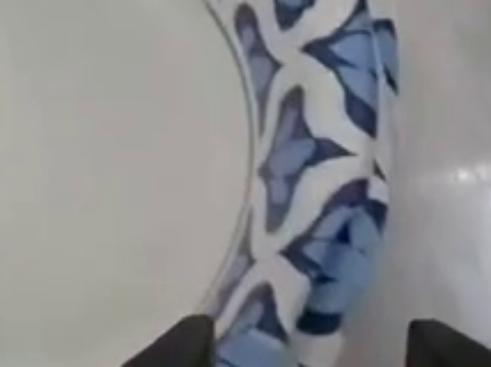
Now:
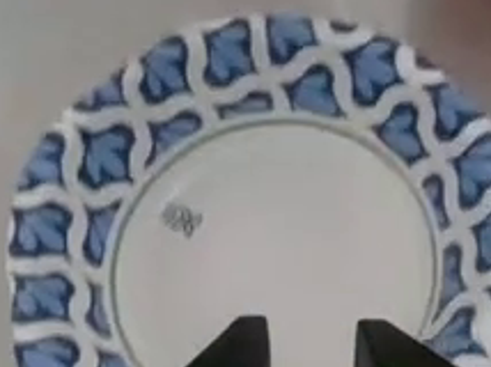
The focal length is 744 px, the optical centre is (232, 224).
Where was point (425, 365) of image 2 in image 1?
on the gripper
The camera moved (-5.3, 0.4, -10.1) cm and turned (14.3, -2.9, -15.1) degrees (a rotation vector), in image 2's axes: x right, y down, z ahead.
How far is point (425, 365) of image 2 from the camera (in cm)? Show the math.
In image 1: it moves with the camera, so can't triangulate
Depth ≈ 8.8 cm
